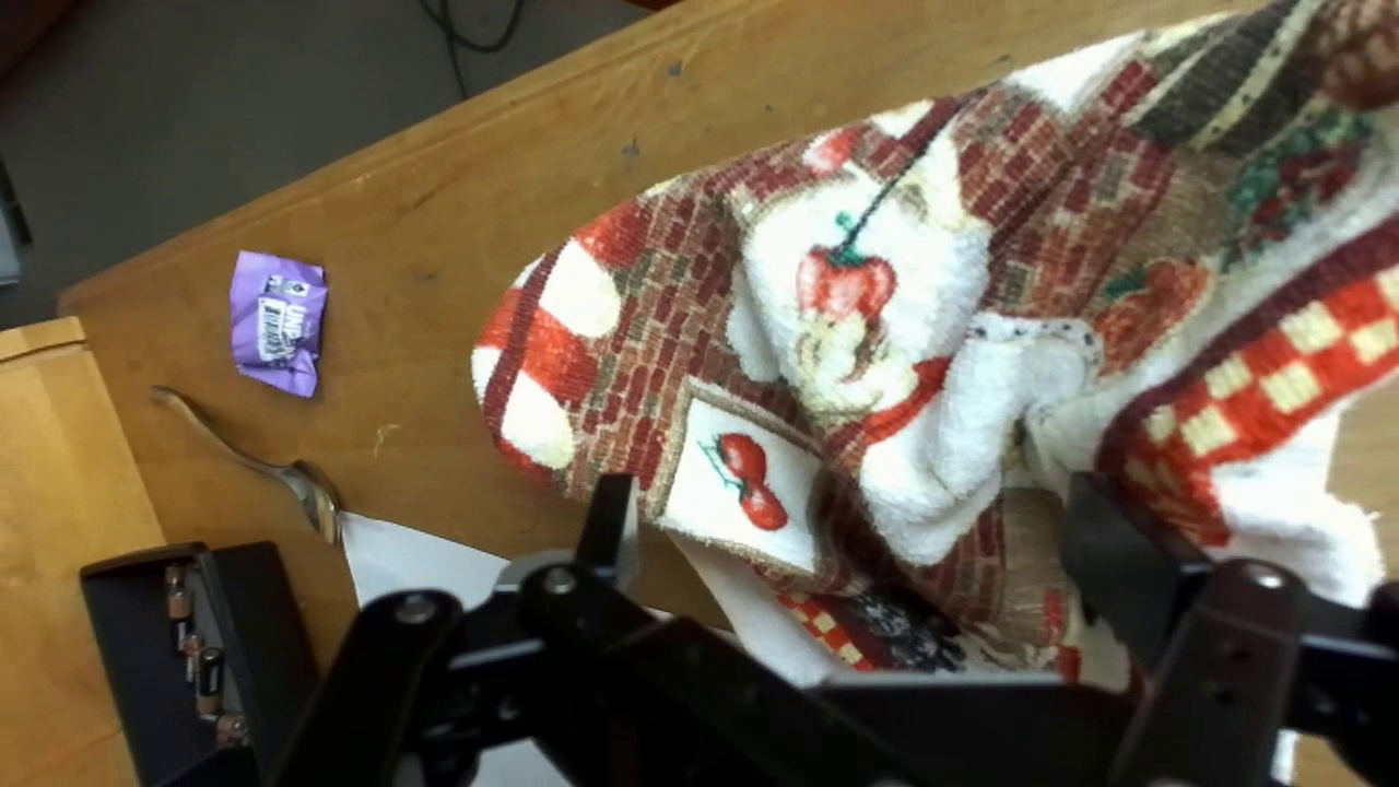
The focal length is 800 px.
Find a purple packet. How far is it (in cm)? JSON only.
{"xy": [279, 291], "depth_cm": 39.7}
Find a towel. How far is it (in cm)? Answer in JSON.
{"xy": [1032, 282], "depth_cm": 17.6}
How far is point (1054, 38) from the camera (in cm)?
20.2
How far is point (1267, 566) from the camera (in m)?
0.116
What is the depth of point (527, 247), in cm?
31.9
